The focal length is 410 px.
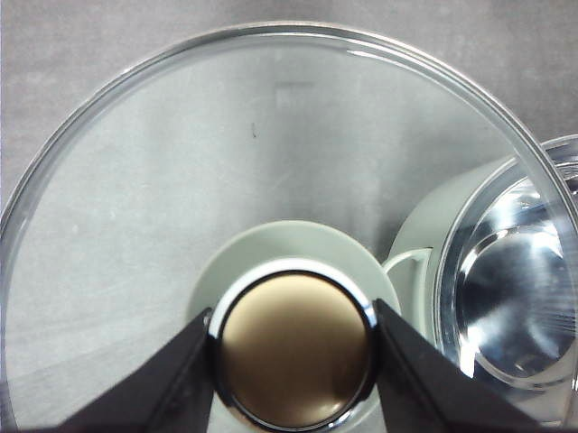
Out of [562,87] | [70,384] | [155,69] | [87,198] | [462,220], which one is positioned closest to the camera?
[155,69]

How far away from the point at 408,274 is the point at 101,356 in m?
0.284

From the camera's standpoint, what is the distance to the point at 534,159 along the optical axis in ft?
0.557

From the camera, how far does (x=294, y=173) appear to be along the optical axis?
0.407 meters

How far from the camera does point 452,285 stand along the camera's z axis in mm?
260

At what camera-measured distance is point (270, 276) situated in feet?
0.349

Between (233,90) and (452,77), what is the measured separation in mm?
289

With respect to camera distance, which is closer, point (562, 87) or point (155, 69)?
point (155, 69)

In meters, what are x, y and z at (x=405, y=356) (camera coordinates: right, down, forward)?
(0.024, 0.032, 0.093)

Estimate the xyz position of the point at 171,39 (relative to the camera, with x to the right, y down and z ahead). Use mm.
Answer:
(-132, -181, 422)

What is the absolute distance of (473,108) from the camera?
172mm

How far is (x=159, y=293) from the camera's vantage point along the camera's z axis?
38.4 centimetres

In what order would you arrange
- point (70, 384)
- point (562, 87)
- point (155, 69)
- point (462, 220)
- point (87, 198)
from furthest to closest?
point (562, 87), point (87, 198), point (70, 384), point (462, 220), point (155, 69)

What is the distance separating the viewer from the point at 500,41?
434 millimetres

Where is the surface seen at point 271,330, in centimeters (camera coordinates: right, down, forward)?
(-0.7, 2.9, 10.4)

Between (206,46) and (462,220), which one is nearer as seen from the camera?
(206,46)

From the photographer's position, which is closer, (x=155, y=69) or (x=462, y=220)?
(x=155, y=69)

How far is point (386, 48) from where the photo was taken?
17.0cm

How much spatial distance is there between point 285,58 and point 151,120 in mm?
150

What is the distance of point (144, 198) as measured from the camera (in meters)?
0.396

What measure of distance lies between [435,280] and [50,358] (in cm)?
34.0
